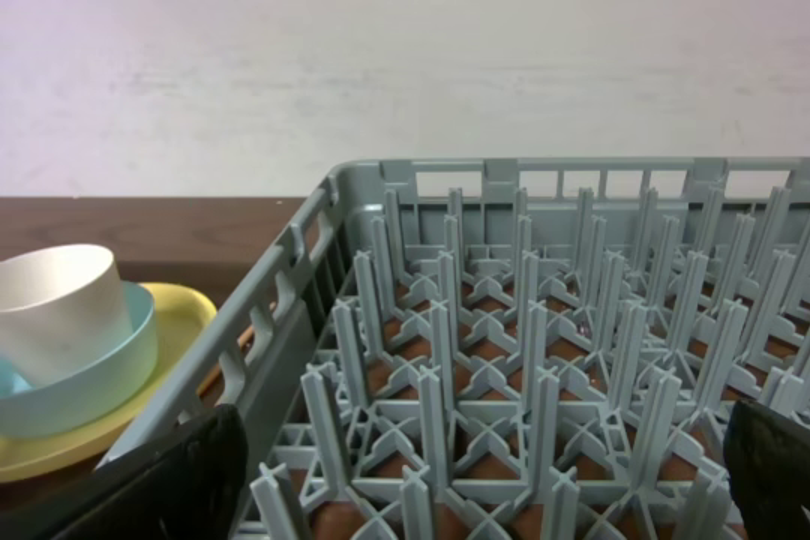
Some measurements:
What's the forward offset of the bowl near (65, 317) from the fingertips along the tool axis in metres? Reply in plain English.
Depth-wise, along the approach, the bowl near (65, 317) lies in front of the fingers by 0.167 metres.
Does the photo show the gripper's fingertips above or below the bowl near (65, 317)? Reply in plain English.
In the photo, the gripper's fingertips are below the bowl near (65, 317).
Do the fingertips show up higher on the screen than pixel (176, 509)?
Yes.
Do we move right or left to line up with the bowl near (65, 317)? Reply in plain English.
Relative to the end effector, the bowl near (65, 317) falls on the left.
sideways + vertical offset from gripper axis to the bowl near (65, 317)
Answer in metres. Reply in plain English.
To line the gripper up with the bowl near (65, 317) in its own frame, it should move 0.237 metres to the left and 0.070 metres down.
